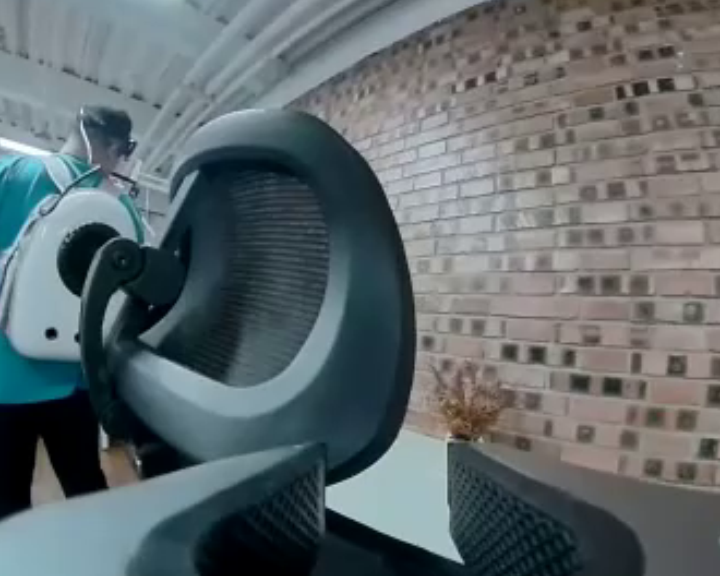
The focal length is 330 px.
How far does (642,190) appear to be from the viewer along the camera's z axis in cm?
60.1

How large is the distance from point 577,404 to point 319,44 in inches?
89.06

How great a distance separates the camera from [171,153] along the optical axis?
3106mm

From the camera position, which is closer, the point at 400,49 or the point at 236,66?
the point at 400,49

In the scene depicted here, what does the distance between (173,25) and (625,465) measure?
2.998 meters

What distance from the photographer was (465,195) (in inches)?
37.43

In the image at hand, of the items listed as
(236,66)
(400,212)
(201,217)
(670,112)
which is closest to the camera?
(201,217)

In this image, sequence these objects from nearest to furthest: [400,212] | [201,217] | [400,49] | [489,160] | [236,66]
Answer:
1. [201,217]
2. [489,160]
3. [400,212]
4. [400,49]
5. [236,66]

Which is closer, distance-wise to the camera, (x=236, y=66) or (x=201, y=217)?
(x=201, y=217)

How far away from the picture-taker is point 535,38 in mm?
833

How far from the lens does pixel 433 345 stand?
954 mm

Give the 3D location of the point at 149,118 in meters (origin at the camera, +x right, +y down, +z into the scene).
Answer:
(-2.165, -1.693, 2.883)

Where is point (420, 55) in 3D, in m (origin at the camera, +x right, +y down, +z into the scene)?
(0.229, -0.966, 1.181)

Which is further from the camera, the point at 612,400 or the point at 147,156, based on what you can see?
the point at 147,156

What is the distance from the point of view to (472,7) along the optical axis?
1.028 m

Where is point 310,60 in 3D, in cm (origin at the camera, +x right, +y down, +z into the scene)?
(-32.8, -139.5, 179.1)

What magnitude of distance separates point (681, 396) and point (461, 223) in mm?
730

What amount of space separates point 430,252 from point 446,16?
3.383ft

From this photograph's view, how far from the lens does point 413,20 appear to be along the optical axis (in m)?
1.230

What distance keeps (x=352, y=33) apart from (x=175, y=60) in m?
1.660

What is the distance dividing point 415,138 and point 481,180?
34.1 centimetres

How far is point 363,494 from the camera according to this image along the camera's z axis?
23.08 inches

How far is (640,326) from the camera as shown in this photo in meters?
0.579
